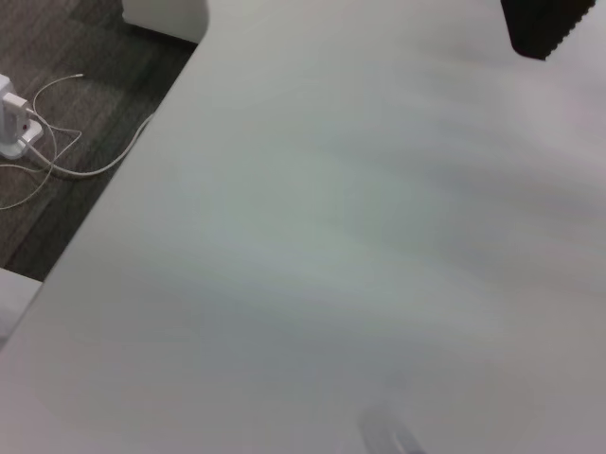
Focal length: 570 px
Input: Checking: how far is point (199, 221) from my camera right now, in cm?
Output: Maybe 24.4 centimetres.
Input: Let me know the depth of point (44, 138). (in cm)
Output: Approximately 121.4 centimetres.
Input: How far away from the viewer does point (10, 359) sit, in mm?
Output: Its depth is about 207 millimetres.
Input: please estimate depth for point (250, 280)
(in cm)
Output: Approximately 23.2 centimetres.
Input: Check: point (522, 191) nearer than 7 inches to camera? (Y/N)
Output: N
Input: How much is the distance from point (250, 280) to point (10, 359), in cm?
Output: I'd say 9.0 centimetres.
